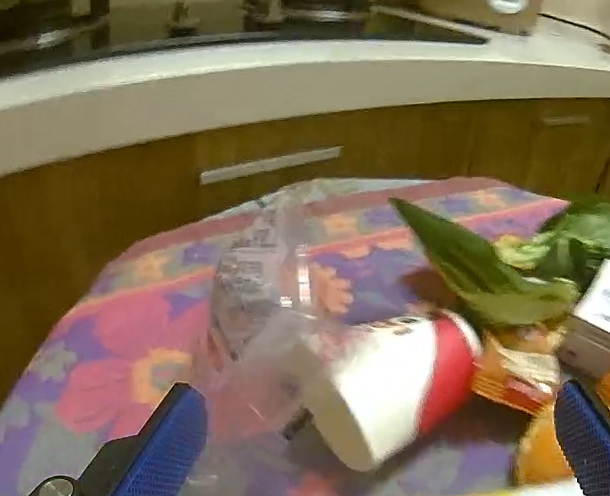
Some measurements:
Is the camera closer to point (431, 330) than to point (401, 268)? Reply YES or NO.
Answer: YES
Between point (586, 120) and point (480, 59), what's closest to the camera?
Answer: point (480, 59)
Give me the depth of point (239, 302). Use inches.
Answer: 7.9
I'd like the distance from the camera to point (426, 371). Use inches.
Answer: 8.2
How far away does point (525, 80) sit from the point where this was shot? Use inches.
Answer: 22.3
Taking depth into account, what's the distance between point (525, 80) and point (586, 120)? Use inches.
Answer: 9.0
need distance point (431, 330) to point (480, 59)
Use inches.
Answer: 16.0
